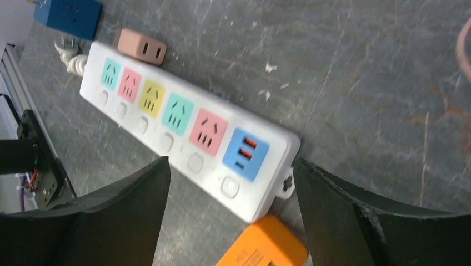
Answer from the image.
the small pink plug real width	0.027 metres
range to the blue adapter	0.334 metres
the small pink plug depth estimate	0.255 metres
